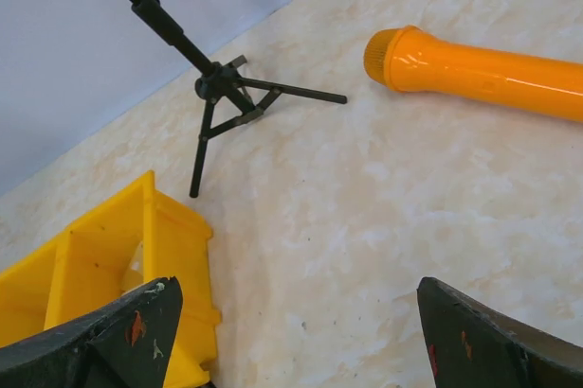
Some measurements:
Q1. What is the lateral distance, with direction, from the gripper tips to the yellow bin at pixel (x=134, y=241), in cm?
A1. 16.9 centimetres to the left

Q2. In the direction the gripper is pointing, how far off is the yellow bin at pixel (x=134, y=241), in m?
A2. About 0.177 metres

